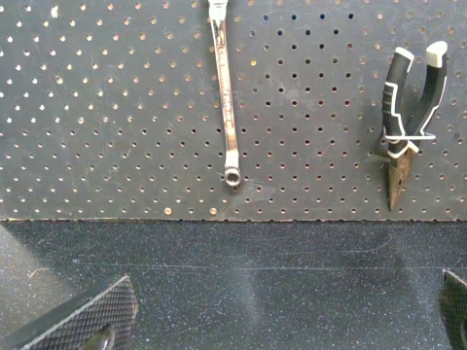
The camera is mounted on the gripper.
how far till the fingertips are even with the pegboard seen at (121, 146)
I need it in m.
About 0.234 m.

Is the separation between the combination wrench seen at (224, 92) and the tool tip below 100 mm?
No

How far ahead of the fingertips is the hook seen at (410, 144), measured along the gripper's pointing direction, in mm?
About 213 mm, forward only.

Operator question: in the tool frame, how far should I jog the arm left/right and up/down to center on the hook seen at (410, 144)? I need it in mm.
In the gripper's own frame, pointing the fingers straight at the hook seen at (410, 144) calls for a shift of 108 mm to the right and 31 mm down.

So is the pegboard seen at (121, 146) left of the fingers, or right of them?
Pretty sure it's left.

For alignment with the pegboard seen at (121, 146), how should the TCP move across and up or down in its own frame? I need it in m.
It's 0.186 m to the left and 0.048 m down.

